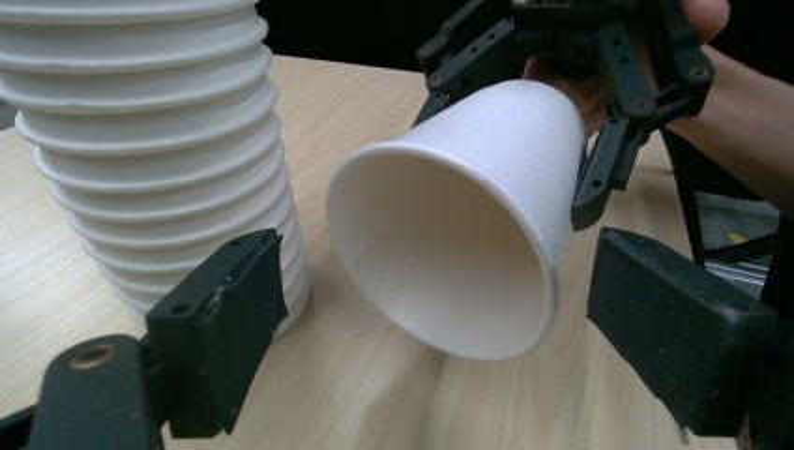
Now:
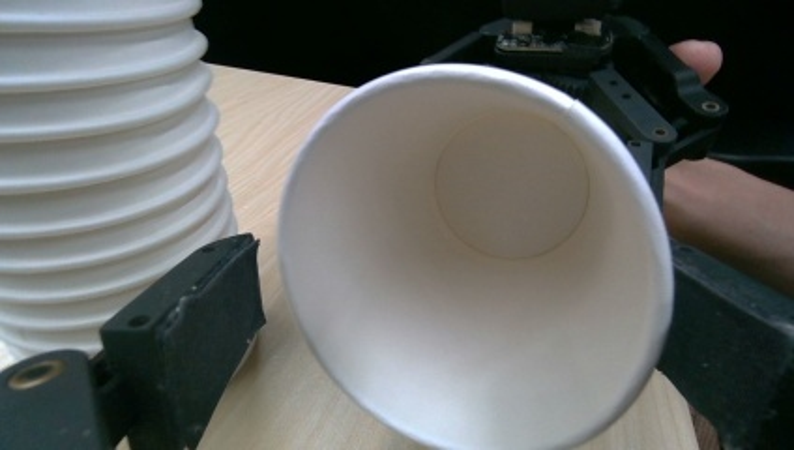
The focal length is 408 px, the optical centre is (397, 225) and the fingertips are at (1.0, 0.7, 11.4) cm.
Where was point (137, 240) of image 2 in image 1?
[216, 197]
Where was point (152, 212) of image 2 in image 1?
[228, 173]
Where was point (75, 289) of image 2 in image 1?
[170, 237]
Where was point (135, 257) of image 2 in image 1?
[214, 212]
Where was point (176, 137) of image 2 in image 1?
[246, 109]
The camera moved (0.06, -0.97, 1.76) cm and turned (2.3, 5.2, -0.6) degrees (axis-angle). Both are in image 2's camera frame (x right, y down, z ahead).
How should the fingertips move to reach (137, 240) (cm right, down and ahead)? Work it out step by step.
Same point in image 1: (216, 197)
Lens distortion: small
With the camera's turn undone = (216, 197) rotated by (-2.3, -5.2, 0.6) degrees = (170, 210)
Parallax in x = 170 - 137 = 33 px
Pixels from centre = 170 - 397 = -227 px
Depth = (focal length × move right - pixels from centre × move ahead) / parallax = (408 × 0.06 - (-227) × 1.76) / 33 = (24.48 - (-399.52)) / 33 = 424 / 33 = 12.8 cm
Right of the camera = (x - centre x) × depth / focal length = (137 - 397) × 12.8 / 408 = -8.2 cm
Down from the camera = (y - centre y) × depth / focal length = (240 - 225) × 12.8 / 408 = 0.5 cm
From the fingertips = (right, down, depth) - fingertips = (-8.2, 0.5, 12.8) - (1.0, 0.7, 11.4) = (-9.2, -0.2, 1.4) cm
Is that point where the fingertips would close? no
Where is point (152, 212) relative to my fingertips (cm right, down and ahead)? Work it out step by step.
Same point in image 1: (228, 173)
Lens distortion: small
With the camera's turn undone = (228, 173) rotated by (-2.3, -5.2, 0.6) degrees = (184, 186)
Parallax in x = 184 - 152 = 32 px
Pixels from centre = 184 - 397 = -213 px
Depth = (focal length × move right - pixels from centre × move ahead) / parallax = (408 × 0.06 - (-213) × 1.76) / 32 = (24.48 - (-374.88)) / 32 = 399.36 / 32 = 12.5 cm
Right of the camera = (x - centre x) × depth / focal length = (152 - 397) × 12.5 / 408 = -7.5 cm
Down from the camera = (y - centre y) × depth / focal length = (212 - 225) × 12.5 / 408 = -0.4 cm
From the fingertips = (right, down, depth) - fingertips = (-7.5, -0.4, 12.5) - (1.0, 0.7, 11.4) = (-8.5, -1.1, 1.1) cm
Is that point where the fingertips would close? no
